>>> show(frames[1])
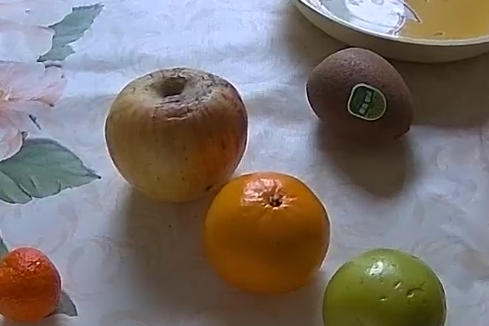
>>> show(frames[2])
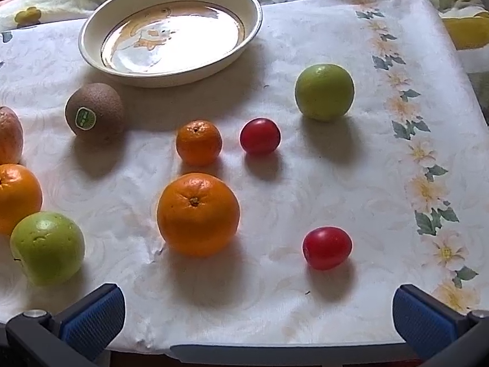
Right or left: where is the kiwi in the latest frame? left
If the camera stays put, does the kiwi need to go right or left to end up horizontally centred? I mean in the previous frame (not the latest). left
